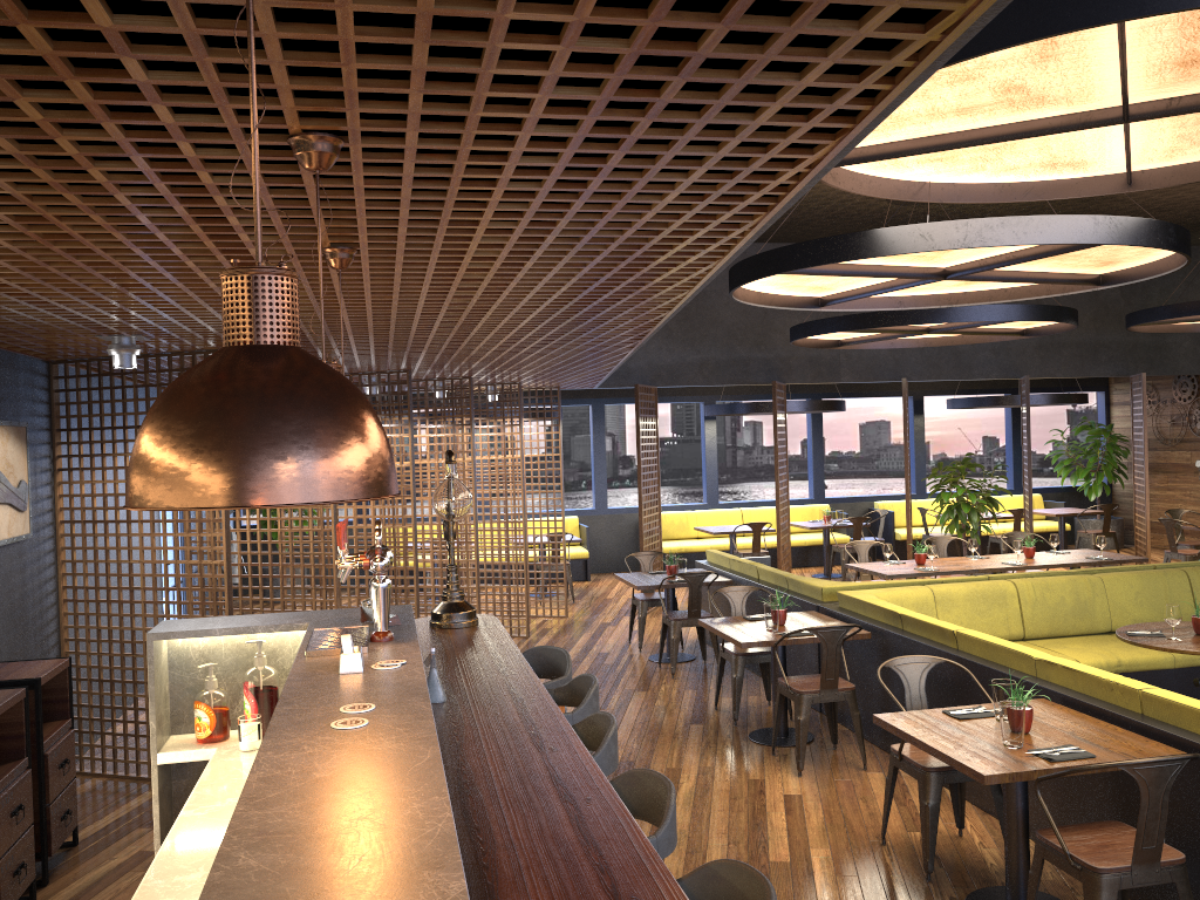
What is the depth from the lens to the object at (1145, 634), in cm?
640.0
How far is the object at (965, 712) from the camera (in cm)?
476.2
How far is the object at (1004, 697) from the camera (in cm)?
461.7
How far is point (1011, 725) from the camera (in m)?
4.194
